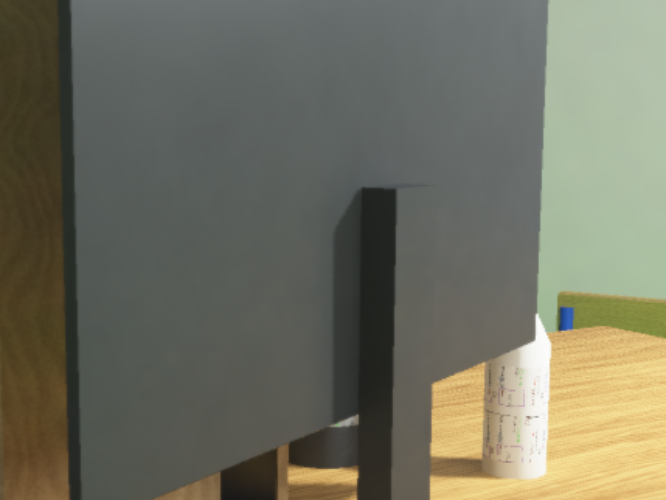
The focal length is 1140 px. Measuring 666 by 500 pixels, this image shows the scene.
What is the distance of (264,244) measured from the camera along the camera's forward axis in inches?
24.92

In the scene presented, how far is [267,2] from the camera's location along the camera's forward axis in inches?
24.42

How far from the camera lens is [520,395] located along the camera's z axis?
1026mm

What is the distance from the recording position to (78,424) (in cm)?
51.8

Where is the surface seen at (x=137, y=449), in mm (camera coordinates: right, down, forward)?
(-96, 97, 553)

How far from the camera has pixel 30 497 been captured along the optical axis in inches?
26.93

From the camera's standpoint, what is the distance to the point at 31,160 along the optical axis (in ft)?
2.19

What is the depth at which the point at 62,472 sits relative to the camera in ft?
2.30

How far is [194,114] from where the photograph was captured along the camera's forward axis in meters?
0.57

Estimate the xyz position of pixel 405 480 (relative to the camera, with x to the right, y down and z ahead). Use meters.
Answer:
(0.047, 0.150, 0.742)
